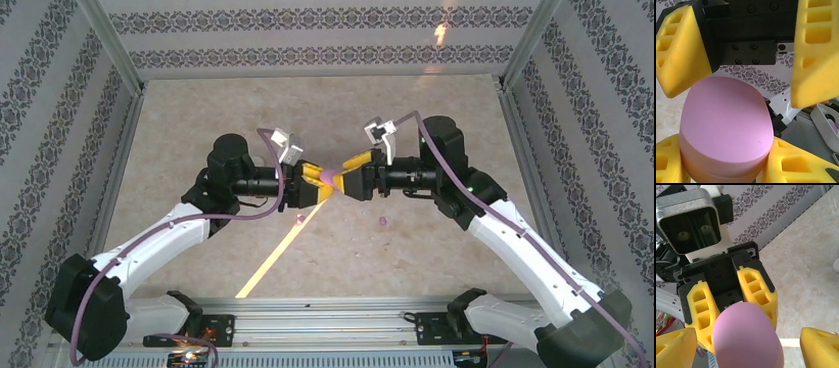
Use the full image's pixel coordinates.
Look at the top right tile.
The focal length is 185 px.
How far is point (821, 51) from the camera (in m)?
0.077
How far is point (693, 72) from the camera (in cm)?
13.1
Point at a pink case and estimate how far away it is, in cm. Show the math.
Position in the image: (725, 134)
Edge pixels: (679, 133), (773, 133)
Apparent size = 773 - 679 = 94 px
Real size ≈ 3.8 cm
Depth = focal length * real size / apparent size = 185 * 3.8 / 94 = 7.5 cm
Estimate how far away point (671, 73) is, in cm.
10.7
